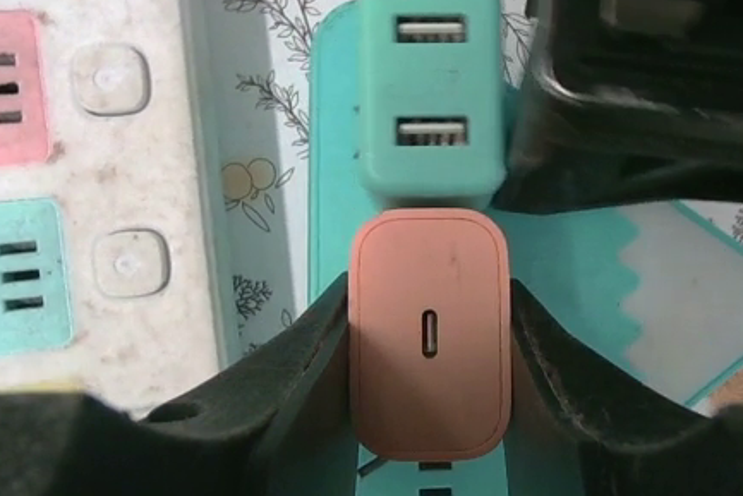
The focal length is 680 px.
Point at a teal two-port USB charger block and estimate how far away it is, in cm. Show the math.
Pixel: (429, 88)
Endpoints: (357, 90), (505, 90)
Span in pixels = 505 − 357 = 148 px
Physical span ≈ 2.5 cm
Depth = focal length × physical span ÷ span in pixels = 680 × 2.5 ÷ 148 = 11.5 cm
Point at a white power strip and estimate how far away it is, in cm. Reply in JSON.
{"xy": [112, 139], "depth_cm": 15.3}
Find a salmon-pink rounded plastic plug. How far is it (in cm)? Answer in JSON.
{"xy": [429, 388], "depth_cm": 11.3}
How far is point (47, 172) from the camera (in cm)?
15.1
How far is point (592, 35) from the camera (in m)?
0.079
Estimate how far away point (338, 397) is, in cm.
11.0
